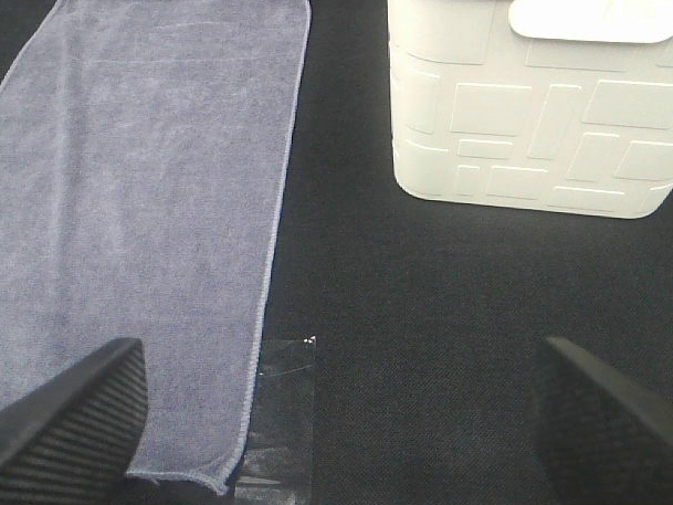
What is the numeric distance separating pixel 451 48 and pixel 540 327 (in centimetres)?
19.9

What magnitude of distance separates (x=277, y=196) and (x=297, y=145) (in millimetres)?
63

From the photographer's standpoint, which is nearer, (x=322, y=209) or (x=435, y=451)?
(x=435, y=451)

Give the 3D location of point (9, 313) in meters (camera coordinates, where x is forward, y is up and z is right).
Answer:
(0.408, -0.044, -0.238)

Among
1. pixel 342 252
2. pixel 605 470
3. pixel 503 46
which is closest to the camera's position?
pixel 605 470

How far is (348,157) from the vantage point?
19.40 inches

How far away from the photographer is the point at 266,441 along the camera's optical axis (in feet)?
1.145

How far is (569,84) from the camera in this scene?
0.343 meters

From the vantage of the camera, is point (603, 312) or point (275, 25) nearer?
point (603, 312)

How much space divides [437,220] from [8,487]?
39.9 cm

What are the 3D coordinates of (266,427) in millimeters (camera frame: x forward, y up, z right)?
(354, -110, -44)

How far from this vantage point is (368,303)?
1.329 ft

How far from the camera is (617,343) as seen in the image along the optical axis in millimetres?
382

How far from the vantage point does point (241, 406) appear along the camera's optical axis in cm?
36.2

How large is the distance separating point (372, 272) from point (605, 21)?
0.220 m

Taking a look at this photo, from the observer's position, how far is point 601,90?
342 mm

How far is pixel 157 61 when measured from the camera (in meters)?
0.582

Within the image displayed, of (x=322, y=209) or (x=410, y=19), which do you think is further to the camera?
(x=322, y=209)

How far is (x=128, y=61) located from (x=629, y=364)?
54.0 cm

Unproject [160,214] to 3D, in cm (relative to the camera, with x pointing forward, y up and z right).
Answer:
(45.9, 3.1, -14.6)

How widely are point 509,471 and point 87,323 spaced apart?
299mm

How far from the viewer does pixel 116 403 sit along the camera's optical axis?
105mm

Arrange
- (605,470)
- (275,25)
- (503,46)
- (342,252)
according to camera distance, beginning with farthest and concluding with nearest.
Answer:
1. (275,25)
2. (342,252)
3. (503,46)
4. (605,470)
